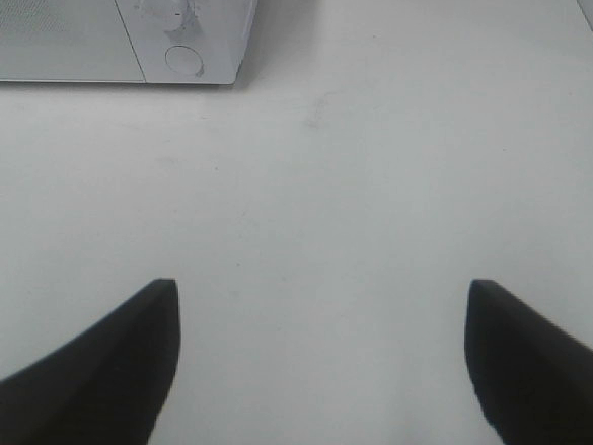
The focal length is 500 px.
[request] Does the TCP fall short of the round door button at (165, 4) after 30 centimetres along its heading? Yes or no?
[reply] yes
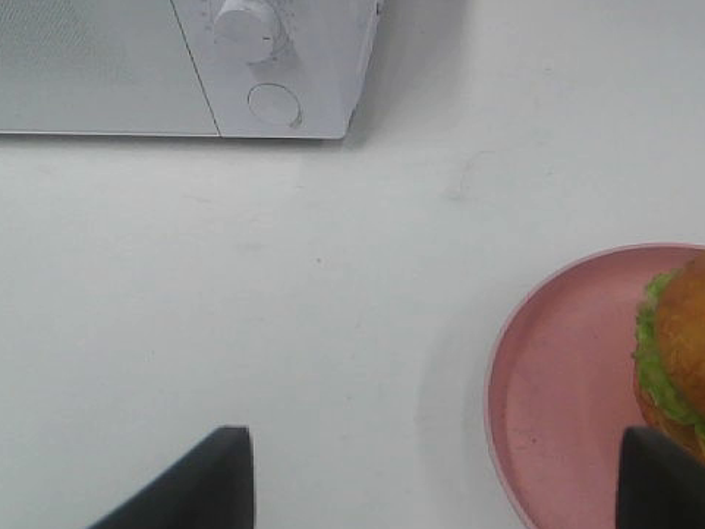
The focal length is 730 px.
[request] Does the TCP fall short of the pink plate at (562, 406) after 50 centimetres along its heading? Yes or no?
[reply] no
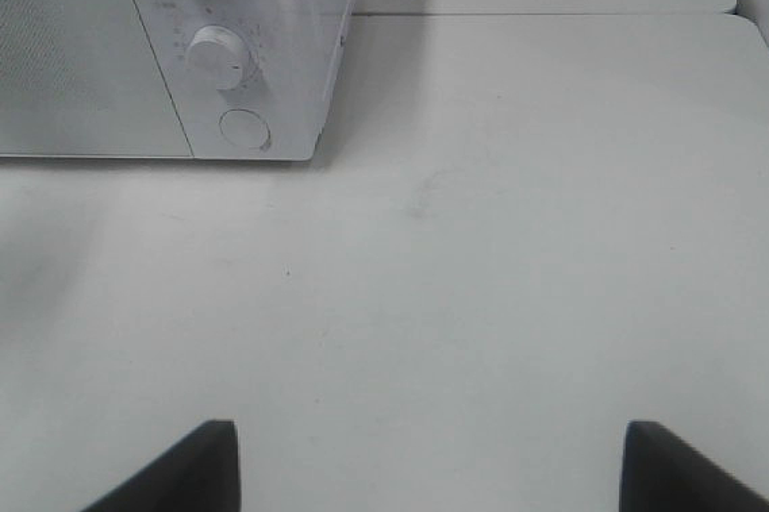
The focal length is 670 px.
[request] Does the TCP fall short of the round door button at (220, 61) after 90 centimetres along its heading? Yes or no?
[reply] no
